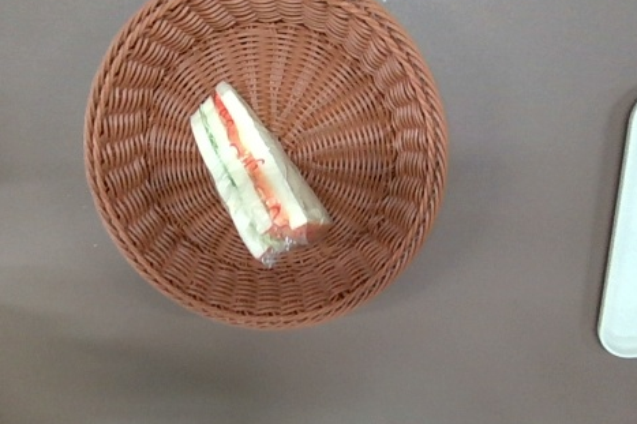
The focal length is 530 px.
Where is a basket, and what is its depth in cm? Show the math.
Location: (334, 78)
Endpoints: (135, 14), (396, 276)
Apparent size = sqrt((396 - 135)^2 + (276 - 14)^2) = 370 px
True size ≈ 28.8 cm
Depth = focal length * true size / apparent size = 530 * 28.8 / 370 = 41.3 cm
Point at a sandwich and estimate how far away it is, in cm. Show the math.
Location: (277, 214)
Endpoints: (220, 194), (283, 151)
Apparent size = sqrt((283 - 220)^2 + (194 - 151)^2) = 76 px
True size ≈ 5.7 cm
Depth = focal length * true size / apparent size = 530 * 5.7 / 76 = 39.8 cm
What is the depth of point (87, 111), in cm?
41.3
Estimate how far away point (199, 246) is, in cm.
49.8
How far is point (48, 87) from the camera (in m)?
0.461
